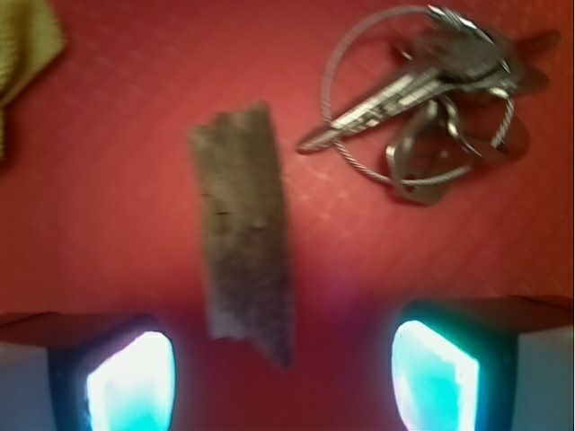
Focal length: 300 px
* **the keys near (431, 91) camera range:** 0.079 m
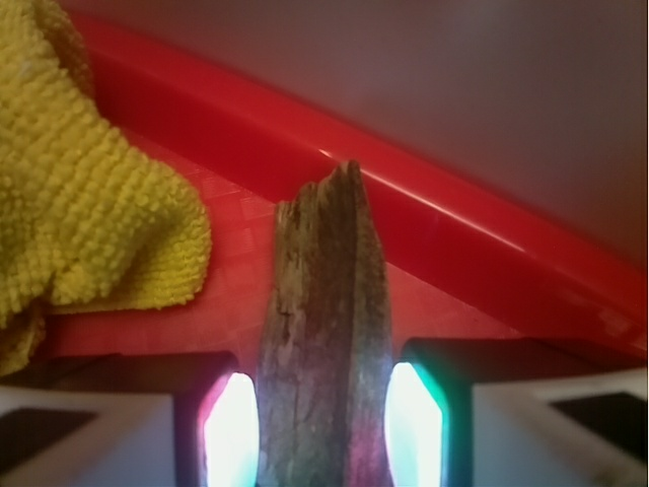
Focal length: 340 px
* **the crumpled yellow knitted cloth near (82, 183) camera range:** 0.056 m
